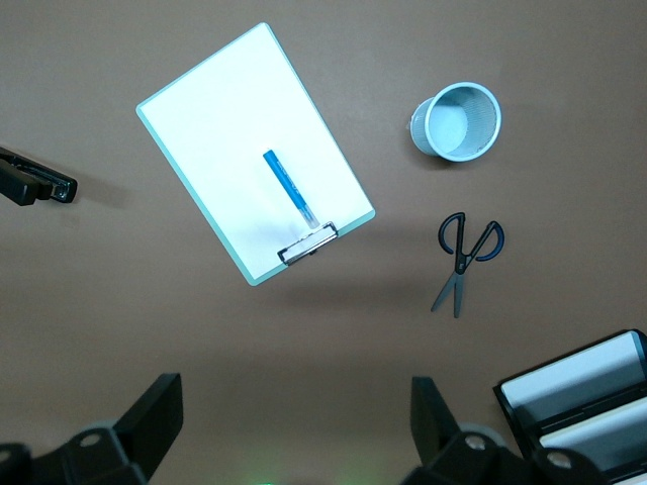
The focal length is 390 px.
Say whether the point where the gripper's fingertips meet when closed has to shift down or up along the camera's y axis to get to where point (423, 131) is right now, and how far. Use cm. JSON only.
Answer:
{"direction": "up", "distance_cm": 19.9}

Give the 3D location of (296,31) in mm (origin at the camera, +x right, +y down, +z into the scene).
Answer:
(-40, -290, 530)

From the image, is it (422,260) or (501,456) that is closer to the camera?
(501,456)

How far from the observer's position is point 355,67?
538mm

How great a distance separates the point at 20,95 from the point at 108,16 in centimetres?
17.1

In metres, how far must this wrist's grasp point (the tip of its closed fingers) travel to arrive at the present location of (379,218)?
0.438

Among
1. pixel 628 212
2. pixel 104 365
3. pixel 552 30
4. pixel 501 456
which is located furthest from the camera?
pixel 104 365

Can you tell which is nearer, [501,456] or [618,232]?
[501,456]

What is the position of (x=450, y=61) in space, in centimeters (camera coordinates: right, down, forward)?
(17.1, -25.2, 53.4)

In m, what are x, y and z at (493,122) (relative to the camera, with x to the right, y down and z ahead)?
(0.200, -0.145, 0.464)

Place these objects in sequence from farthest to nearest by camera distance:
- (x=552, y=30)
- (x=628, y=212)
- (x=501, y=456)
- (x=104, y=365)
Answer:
1. (x=104, y=365)
2. (x=628, y=212)
3. (x=552, y=30)
4. (x=501, y=456)

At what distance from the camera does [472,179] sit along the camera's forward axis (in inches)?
22.29

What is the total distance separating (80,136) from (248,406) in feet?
1.612

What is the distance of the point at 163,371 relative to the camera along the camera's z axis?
639 mm

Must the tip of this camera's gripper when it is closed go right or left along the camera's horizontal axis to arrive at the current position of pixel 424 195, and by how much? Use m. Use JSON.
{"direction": "right", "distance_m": 0.154}

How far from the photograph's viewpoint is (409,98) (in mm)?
545

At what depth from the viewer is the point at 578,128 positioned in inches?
21.60

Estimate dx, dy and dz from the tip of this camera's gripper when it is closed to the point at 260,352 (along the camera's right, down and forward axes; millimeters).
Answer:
(-95, 114, 465)

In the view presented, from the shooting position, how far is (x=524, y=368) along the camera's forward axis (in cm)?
62.4

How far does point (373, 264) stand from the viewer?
0.595 meters

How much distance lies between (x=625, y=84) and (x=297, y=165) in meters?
0.467

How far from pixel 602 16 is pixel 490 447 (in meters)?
0.638

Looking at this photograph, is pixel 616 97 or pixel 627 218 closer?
pixel 616 97

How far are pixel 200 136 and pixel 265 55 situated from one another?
0.145 metres

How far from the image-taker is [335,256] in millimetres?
594

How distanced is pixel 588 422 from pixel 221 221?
57.7 centimetres

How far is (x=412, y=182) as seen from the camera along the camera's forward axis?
56.9 centimetres
